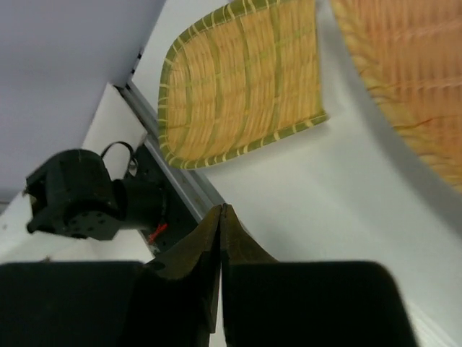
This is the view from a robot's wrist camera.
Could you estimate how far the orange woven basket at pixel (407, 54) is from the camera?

~19.0 centimetres

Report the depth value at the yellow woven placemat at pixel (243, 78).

~29.9 centimetres

